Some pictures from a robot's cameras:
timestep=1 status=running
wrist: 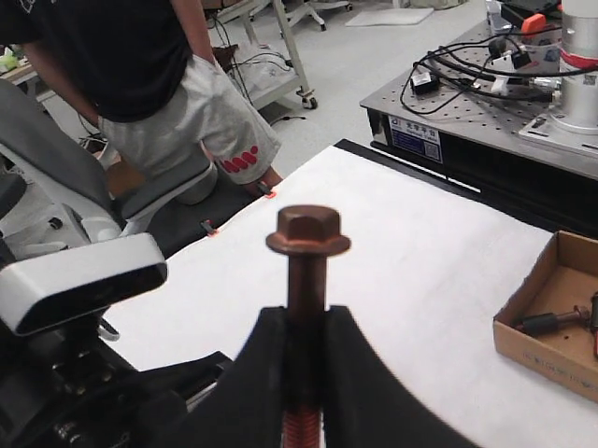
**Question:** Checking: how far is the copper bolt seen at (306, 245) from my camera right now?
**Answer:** 0.100 metres or so.

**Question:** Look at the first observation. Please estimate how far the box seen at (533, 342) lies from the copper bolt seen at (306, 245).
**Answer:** It comes to 0.396 metres.

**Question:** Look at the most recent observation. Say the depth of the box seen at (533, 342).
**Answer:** Close to 0.417 metres.

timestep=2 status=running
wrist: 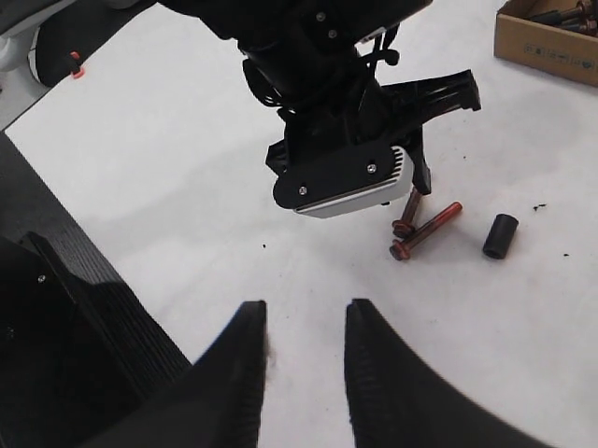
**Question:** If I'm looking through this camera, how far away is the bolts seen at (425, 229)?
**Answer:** 0.392 metres or so.

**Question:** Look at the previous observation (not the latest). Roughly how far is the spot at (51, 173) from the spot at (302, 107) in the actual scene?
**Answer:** About 1.423 metres, straight-line.

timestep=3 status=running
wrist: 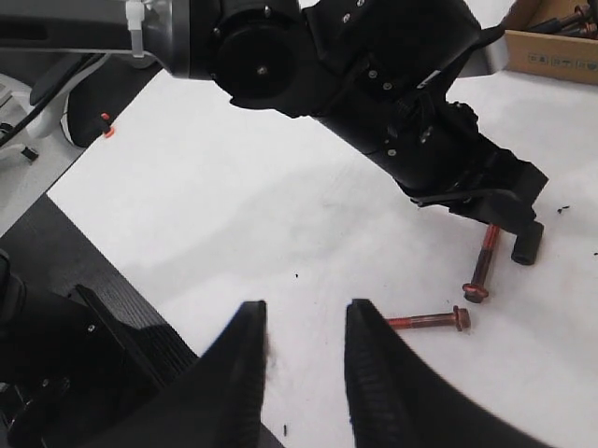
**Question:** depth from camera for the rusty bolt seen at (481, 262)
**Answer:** It's 0.379 metres away.

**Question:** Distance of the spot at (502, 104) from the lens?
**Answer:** That's 0.457 metres.

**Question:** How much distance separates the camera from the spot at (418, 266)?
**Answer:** It's 0.407 metres away.

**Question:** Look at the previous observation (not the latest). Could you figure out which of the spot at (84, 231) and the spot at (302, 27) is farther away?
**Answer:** The farther one is the spot at (84, 231).

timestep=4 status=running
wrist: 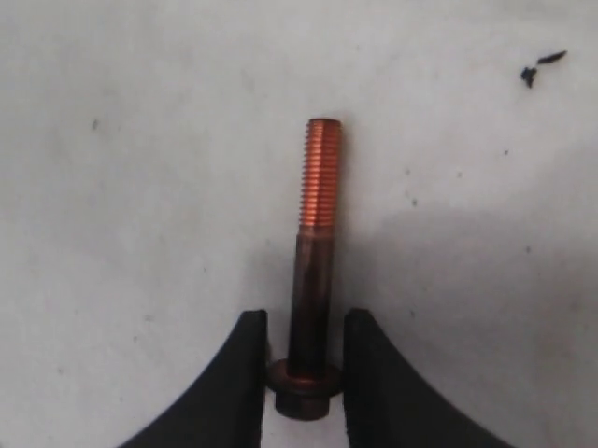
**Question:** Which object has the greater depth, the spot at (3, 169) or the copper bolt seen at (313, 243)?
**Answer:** My answer is the spot at (3, 169).

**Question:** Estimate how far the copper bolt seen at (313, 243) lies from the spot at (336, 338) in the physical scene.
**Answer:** Approximately 0.029 metres.

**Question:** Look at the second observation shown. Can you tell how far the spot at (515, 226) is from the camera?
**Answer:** Close to 0.371 metres.

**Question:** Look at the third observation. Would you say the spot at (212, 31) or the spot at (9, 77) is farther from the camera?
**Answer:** The spot at (9, 77) is more distant.

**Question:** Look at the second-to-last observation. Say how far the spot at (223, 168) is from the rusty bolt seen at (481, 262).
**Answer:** 0.322 metres or so.

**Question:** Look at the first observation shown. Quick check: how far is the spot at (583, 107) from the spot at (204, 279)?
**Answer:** It's about 0.559 metres.

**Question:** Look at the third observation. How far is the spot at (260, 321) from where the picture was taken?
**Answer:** 0.107 metres, roughly.

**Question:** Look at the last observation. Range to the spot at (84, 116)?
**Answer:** Roughly 0.133 metres.

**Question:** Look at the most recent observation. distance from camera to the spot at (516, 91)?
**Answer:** Roughly 0.103 metres from the viewpoint.

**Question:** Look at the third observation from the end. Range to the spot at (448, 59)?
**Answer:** The spot at (448, 59) sits about 0.479 metres away.

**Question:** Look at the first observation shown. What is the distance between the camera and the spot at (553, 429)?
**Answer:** Maybe 0.405 metres.

